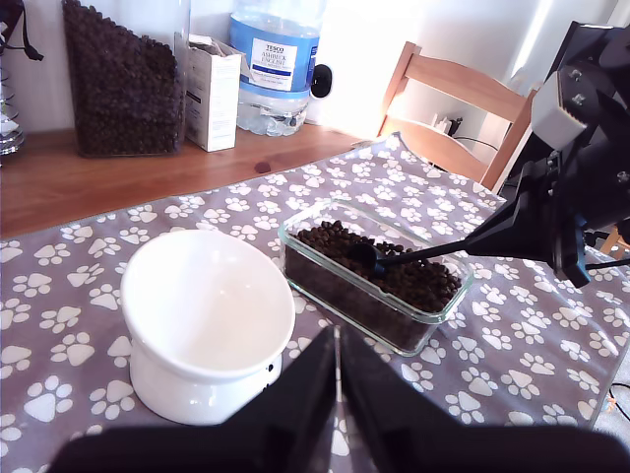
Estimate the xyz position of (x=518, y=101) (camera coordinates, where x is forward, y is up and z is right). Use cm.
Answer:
(79.5, 25.0, 34.9)

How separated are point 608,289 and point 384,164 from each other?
1.269 feet

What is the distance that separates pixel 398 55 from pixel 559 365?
2.399 ft

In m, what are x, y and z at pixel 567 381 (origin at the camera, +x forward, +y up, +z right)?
(0.431, -0.134, 0.236)

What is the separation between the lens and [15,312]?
0.37 metres

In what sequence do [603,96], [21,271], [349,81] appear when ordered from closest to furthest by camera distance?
[603,96]
[21,271]
[349,81]

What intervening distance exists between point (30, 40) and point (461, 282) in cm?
61.3

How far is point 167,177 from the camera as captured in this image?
0.61 meters

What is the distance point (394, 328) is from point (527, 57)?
1.64 meters

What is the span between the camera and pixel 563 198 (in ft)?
1.04

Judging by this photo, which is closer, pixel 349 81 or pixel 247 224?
pixel 247 224

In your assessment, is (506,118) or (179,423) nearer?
(179,423)

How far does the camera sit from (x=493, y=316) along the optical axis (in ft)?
1.61

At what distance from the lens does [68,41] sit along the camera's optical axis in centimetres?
52.7

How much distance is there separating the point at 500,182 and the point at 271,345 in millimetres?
643

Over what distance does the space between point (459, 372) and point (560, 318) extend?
180mm

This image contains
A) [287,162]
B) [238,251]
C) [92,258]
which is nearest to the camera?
[238,251]

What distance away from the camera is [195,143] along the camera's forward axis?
0.71m

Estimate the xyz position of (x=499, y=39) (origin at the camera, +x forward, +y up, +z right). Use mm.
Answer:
(1416, 638, 562)

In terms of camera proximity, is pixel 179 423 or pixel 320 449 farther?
pixel 179 423

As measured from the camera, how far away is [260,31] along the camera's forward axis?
0.69 metres

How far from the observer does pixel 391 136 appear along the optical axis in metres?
0.86

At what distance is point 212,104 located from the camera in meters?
0.66
